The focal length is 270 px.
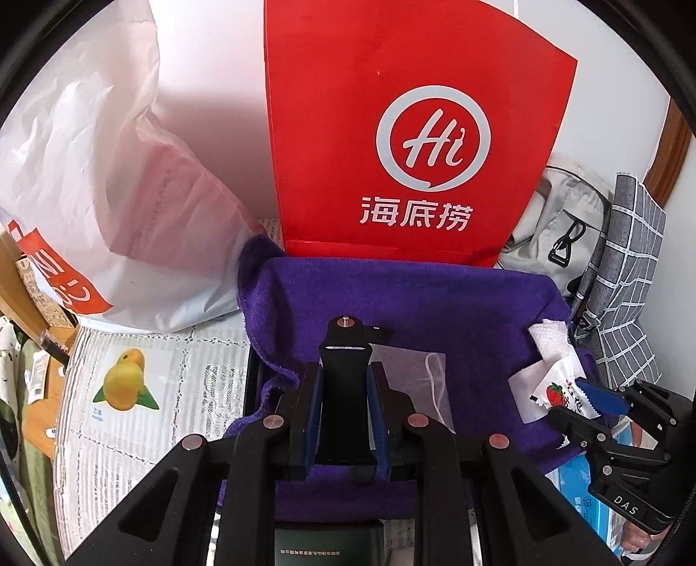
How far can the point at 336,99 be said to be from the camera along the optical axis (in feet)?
0.43

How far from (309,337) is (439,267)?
0.14 meters

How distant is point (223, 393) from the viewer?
7.82 inches

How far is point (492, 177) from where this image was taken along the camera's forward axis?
174 millimetres

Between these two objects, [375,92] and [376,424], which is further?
[375,92]

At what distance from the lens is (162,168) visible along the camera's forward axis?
0.400 feet

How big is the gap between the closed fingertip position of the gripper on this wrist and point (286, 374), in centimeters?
7.3

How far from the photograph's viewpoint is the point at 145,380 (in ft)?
0.62

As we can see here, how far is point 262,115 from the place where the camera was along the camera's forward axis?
21.8 centimetres

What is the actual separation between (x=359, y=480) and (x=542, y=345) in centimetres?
19.8

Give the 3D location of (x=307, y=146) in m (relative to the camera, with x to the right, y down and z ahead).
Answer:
(-0.025, -0.105, 0.158)

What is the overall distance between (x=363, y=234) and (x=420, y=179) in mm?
70

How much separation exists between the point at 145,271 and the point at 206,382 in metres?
0.11

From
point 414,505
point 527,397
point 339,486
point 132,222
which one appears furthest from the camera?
point 527,397

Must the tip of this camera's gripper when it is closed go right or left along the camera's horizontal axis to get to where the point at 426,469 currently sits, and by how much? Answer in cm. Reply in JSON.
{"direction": "right", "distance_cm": 2.2}

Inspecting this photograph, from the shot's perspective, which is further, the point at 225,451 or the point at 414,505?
the point at 414,505

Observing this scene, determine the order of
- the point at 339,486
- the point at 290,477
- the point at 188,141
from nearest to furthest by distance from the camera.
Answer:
1. the point at 290,477
2. the point at 339,486
3. the point at 188,141

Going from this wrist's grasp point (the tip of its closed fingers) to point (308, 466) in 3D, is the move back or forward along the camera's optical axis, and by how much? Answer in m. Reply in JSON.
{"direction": "back", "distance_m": 0.063}

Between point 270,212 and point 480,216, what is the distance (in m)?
0.24

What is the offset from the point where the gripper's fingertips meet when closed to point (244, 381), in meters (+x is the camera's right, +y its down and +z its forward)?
(-0.083, 0.031, 0.077)

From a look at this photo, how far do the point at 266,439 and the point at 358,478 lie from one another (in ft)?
0.42

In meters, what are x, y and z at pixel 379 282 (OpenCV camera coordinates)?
(0.033, -0.019, 0.248)

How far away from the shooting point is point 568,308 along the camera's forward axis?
0.770 ft

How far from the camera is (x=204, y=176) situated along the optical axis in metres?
0.16

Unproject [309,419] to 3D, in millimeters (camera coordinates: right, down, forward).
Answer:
(-11, 38, 82)

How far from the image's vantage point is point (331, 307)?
0.24 metres

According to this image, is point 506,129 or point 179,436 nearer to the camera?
point 506,129
